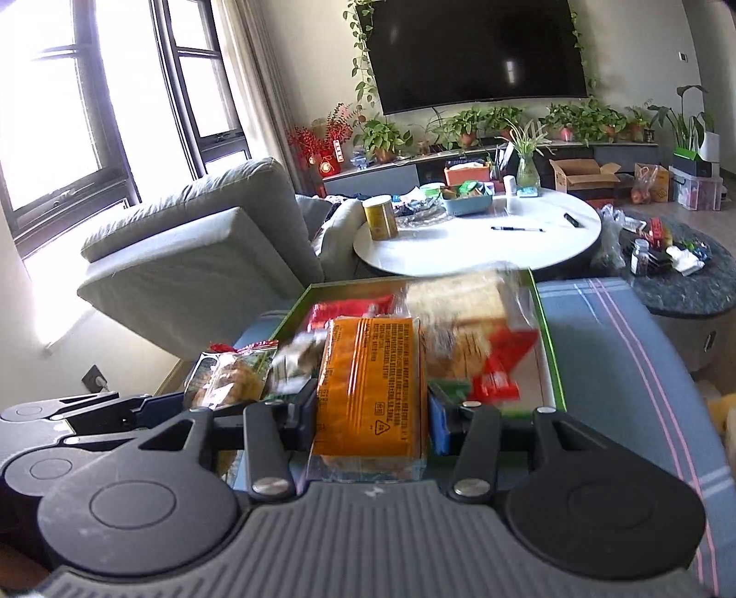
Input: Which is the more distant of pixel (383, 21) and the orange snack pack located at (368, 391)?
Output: Pixel (383, 21).
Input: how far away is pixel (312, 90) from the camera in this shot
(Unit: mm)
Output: 2074 millimeters.
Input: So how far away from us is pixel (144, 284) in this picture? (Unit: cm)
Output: 57.3 centimeters.
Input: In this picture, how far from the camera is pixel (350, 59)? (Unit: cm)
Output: 191.8 centimeters.
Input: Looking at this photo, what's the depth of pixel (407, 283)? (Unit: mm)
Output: 382 millimeters.
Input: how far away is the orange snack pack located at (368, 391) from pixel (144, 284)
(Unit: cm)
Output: 64.5 centimeters.
